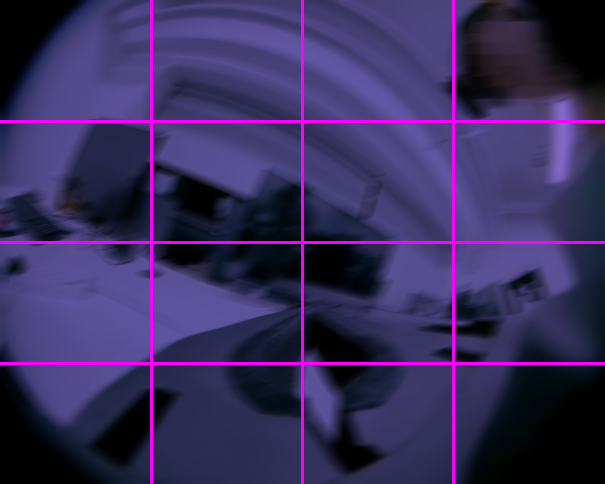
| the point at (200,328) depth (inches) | 10.4 |
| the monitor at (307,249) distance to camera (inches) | 18.1 |
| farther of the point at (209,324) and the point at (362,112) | point at (362,112) |
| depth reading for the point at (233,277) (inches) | 15.7 |
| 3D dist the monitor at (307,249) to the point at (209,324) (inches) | 14.0 |
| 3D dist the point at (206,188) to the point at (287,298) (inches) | 30.7 |
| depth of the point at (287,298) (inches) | 22.9 |
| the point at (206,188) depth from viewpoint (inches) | 28.9 |
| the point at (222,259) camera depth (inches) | 29.8 |
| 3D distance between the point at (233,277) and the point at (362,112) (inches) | 44.7 |
